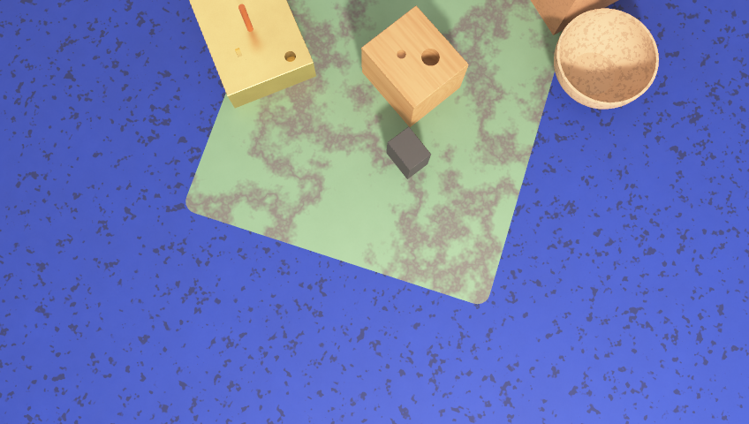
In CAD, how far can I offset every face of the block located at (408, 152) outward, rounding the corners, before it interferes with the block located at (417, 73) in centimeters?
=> 1.1
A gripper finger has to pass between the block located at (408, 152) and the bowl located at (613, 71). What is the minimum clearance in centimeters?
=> 14.6
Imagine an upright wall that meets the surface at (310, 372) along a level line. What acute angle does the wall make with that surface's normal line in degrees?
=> 0
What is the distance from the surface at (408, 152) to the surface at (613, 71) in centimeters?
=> 23.6
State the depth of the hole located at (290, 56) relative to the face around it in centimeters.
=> 1.3
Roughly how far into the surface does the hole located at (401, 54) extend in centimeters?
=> 0.5
